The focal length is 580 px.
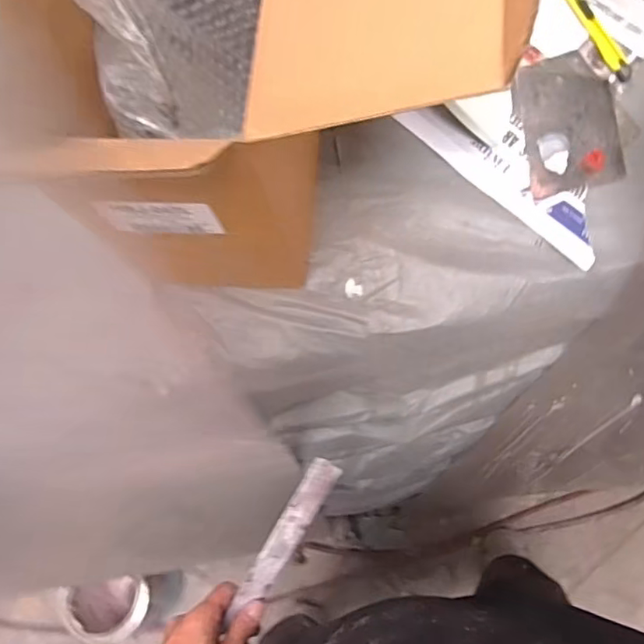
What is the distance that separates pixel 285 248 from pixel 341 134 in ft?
0.515

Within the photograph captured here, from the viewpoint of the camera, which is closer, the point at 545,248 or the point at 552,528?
the point at 545,248

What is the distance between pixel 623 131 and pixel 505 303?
0.221 m

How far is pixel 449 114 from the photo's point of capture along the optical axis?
1.881 ft

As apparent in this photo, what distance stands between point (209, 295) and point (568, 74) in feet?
1.406

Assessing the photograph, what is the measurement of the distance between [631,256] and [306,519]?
15.80 inches

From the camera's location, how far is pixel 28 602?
1.398 m

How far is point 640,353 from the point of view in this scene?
696 millimetres

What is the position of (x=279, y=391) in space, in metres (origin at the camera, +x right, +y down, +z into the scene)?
(-0.040, 0.078, 0.629)

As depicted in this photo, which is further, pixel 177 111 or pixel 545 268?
pixel 545 268

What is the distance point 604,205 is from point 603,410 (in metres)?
0.426

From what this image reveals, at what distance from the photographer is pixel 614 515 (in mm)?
1271

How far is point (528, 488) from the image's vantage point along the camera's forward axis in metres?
1.084

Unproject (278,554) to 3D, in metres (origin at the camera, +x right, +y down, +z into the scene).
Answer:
(-0.039, 0.230, 0.561)

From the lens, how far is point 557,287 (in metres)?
0.523

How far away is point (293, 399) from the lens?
2.093 ft

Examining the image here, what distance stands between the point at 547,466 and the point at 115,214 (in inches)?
34.81

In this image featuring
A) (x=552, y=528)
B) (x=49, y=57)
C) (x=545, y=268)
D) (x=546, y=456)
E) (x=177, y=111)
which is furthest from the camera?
(x=552, y=528)

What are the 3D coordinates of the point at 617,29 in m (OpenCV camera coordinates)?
(0.316, -0.306, 0.593)

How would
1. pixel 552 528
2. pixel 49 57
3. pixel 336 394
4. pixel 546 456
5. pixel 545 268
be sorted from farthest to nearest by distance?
pixel 552 528 > pixel 546 456 > pixel 336 394 > pixel 545 268 > pixel 49 57

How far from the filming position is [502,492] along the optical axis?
1.129 metres

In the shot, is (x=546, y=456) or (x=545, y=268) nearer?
(x=545, y=268)

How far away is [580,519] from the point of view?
4.210 ft
